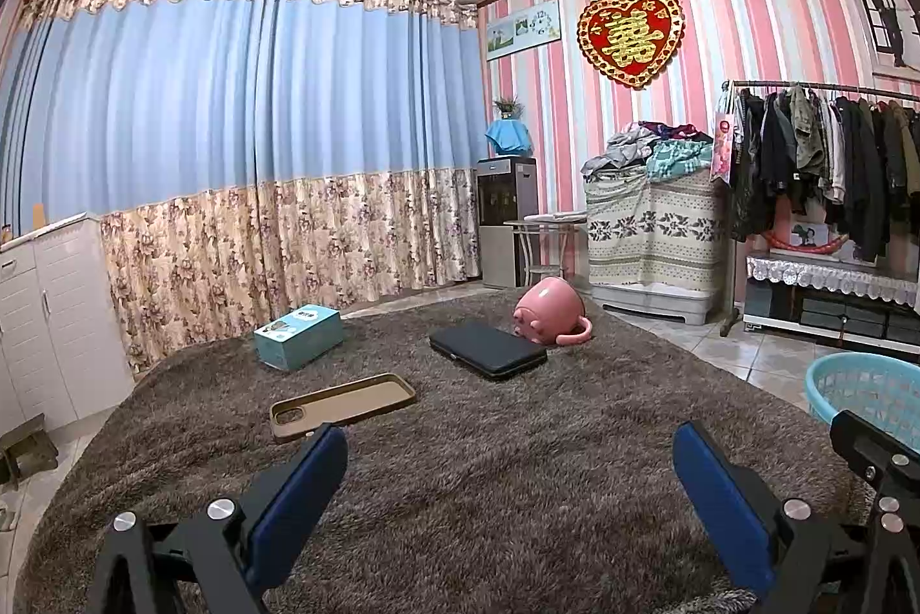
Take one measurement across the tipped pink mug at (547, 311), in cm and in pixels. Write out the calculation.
Physical span ≈ 9.2 cm
Opposite edges: (513, 311), (585, 311)
Span in the image = 585 − 513 = 72 px
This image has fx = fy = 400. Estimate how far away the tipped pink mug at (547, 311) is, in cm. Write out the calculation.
Distance = focal length × physical span / span in the image = 400 × 9.2 / 72 = 51.1 cm
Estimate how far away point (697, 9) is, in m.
1.808
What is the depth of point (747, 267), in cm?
187.0
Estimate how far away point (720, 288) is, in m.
2.072
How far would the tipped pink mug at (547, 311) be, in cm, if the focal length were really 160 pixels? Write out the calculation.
Distance = focal length × physical span / span in the image = 160 × 9.2 / 72 = 20.4 cm
